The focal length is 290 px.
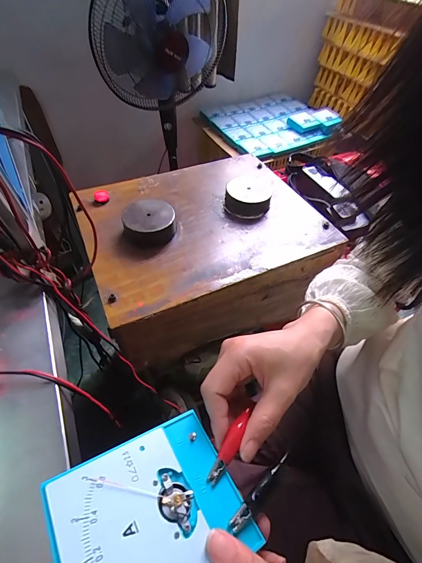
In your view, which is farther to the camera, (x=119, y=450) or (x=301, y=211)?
(x=301, y=211)

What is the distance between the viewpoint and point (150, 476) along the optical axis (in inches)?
7.85

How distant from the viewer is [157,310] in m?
0.444

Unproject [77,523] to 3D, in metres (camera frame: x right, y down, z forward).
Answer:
(-0.078, 0.141, 0.171)

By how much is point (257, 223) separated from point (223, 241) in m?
0.090

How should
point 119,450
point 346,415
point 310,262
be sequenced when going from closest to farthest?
point 119,450
point 346,415
point 310,262

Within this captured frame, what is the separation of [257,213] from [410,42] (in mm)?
1144

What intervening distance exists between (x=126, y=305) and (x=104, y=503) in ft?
0.954

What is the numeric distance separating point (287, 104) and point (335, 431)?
148.8cm

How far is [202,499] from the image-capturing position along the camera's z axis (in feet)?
0.660

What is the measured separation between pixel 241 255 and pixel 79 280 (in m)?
1.006

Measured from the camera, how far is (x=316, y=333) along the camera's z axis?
28.0 cm

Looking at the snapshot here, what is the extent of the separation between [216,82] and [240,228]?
941mm

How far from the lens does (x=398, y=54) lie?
1.133 m

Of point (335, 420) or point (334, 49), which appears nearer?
point (335, 420)

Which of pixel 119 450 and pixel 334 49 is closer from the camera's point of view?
pixel 119 450

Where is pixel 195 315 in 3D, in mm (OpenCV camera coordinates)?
(-27, 57, 497)

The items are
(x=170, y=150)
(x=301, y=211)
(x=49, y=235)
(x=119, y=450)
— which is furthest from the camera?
(x=170, y=150)

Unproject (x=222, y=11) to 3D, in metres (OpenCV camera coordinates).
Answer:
(0.039, -0.900, 0.977)

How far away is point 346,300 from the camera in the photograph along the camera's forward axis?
0.328 metres

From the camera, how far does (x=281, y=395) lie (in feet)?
0.777

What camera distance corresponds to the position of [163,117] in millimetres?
1060

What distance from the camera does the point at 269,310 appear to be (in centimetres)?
62.0
